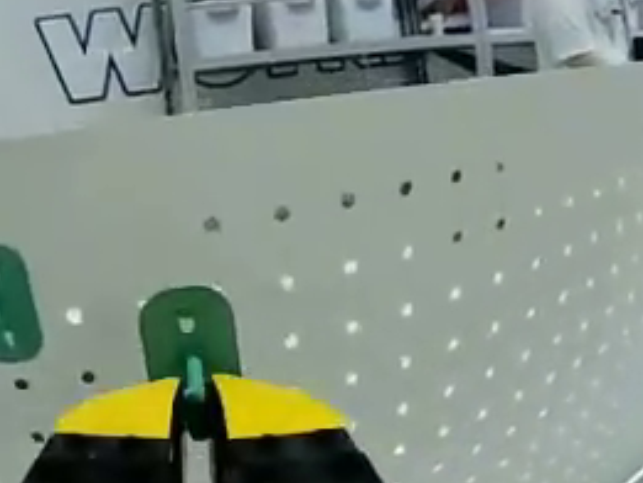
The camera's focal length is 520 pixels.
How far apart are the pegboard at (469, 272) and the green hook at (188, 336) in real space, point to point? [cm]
14.1 centimetres
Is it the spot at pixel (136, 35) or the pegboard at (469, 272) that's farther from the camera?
the spot at pixel (136, 35)
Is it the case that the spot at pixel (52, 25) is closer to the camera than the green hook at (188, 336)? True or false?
false
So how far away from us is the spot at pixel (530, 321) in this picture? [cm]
25.5 centimetres
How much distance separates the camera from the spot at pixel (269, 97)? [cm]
255.1 centimetres
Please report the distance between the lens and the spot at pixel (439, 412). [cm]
24.5 centimetres
